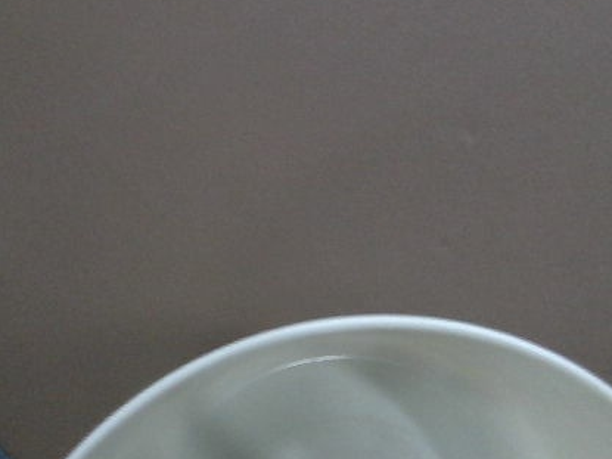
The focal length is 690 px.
sensor-to-surface at (8, 369) distance (centimeters)	16.6
camera range to the surface at (92, 276) (centimeters)	17.0
sensor-to-surface at (419, 456) distance (centimeters)	16.3
